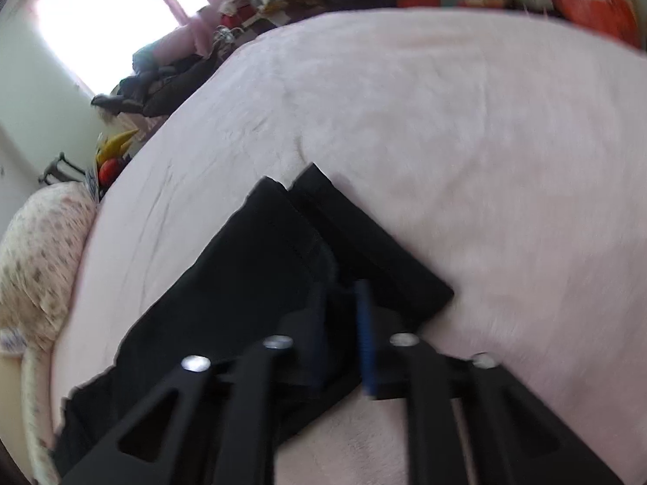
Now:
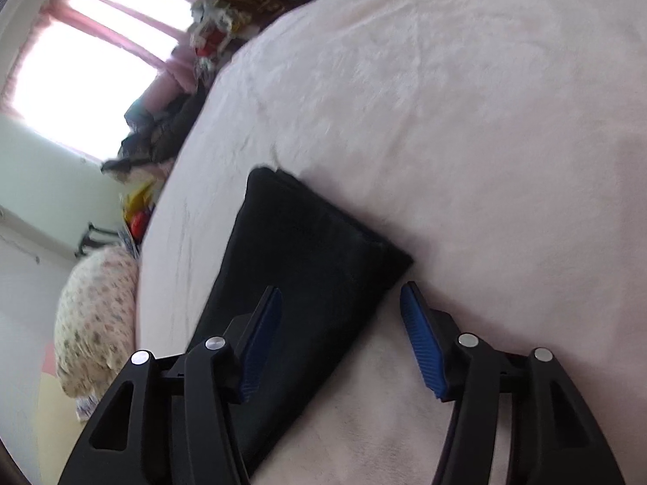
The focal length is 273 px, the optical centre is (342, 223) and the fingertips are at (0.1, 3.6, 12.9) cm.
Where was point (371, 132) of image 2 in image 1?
[428, 162]
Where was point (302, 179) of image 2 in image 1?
[333, 182]
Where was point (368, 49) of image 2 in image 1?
[430, 79]
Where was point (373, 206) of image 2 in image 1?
[420, 234]
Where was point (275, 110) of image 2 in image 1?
[306, 101]
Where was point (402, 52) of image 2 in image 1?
[469, 96]
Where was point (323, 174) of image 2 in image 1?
[362, 185]
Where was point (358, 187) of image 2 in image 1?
[406, 211]
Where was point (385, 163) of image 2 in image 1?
[440, 196]
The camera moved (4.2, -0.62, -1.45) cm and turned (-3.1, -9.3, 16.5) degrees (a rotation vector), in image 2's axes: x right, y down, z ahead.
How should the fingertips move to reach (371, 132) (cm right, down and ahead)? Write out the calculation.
Match in image 1: (428, 162)
Lens distortion: small
Without the rotation = (428, 162) rotated by (3.1, 9.3, -16.5) degrees = (456, 112)
Disparity in x = 456 − 371 = 85 px
Pixels from centre = 456 − 342 = 114 px
Depth = (focal length × move right − pixels from centre × move ahead) / disparity = (273 × 4.2 − 114 × (-1.45)) / 85 = (1146.6 − (-165.3)) / 85 = 1311.9 / 85 = 15.4 cm
Right of the camera ≈ 1.7 cm
Down from the camera ≈ -5.4 cm
Offset = (right, down, depth) − fingertips = (1.7, -5.4, 15.4) − (0.1, 3.6, 12.9) = (1.6, -9.0, 2.5) cm
Between the fingers? no
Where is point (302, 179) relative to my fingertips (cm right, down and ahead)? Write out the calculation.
Match in image 1: (333, 182)
Lens distortion: small
Without the rotation = (333, 182) rotated by (3.1, 9.3, -16.5) degrees = (363, 165)
Disparity in x = 363 − 302 = 61 px
Pixels from centre = 363 − 342 = 21 px
Depth = (focal length × move right − pixels from centre × move ahead) / disparity = (273 × 4.2 − 21 × (-1.45)) / 61 = (1146.6 − (-30.45)) / 61 = 1177.05 / 61 = 19.3 cm
Right of the camera = (x − centre x) × depth / focal length = (302 − 342) × 19.3 / 273 = -2.8 cm
Down from the camera = (y − centre y) × depth / focal length = (179 − 223) × 19.3 / 273 = -3.1 cm
Offset = (right, down, depth) − fingertips = (-2.8, -3.1, 19.3) − (0.1, 3.6, 12.9) = (-2.9, -6.7, 6.4) cm
Between the fingers? no
